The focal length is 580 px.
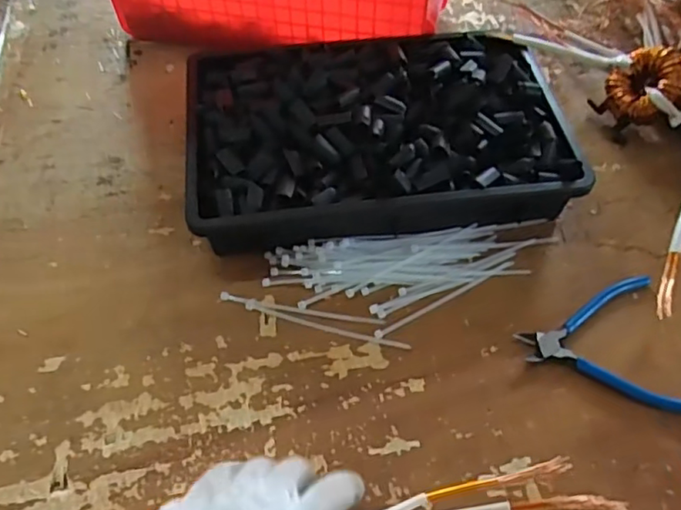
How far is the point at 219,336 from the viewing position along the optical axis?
0.50m

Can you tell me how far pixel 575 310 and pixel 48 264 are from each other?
1.580 feet

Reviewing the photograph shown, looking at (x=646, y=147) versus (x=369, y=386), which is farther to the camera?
(x=646, y=147)

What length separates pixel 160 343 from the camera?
0.50 m

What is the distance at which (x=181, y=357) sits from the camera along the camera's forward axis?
0.49 metres

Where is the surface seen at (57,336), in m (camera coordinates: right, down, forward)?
(-0.241, 0.069, 0.502)

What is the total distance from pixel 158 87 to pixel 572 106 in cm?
49.0

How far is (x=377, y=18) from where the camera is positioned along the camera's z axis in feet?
2.14

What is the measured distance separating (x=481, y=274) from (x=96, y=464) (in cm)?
35.6

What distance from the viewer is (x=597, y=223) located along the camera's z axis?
0.57 m

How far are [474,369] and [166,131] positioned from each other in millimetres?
416

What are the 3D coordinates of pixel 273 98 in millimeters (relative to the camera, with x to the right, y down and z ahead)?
(-66, -155, 581)

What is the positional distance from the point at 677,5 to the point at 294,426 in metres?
0.67

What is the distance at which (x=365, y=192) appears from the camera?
53.1 cm

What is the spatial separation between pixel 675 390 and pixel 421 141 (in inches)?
12.16

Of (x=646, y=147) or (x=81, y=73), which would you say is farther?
(x=81, y=73)

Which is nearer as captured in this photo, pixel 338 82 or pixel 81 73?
pixel 338 82

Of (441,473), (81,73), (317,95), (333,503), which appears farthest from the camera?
(81,73)

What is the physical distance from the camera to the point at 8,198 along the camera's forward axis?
23.25 inches

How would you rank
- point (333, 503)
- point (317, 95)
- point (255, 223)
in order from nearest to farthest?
point (333, 503)
point (255, 223)
point (317, 95)

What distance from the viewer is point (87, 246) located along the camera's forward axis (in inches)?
22.04

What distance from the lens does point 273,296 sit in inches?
20.69

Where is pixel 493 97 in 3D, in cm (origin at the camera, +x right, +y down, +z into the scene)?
(15.7, -16.2, 59.7)
